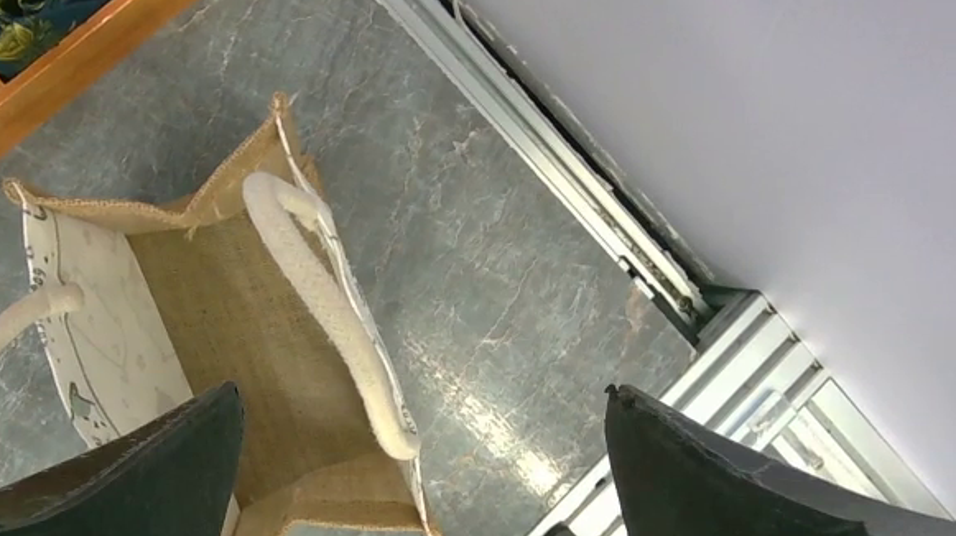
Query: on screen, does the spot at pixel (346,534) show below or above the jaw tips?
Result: below
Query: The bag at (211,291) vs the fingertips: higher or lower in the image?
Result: higher
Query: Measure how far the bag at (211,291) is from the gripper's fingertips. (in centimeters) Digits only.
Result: 31.4
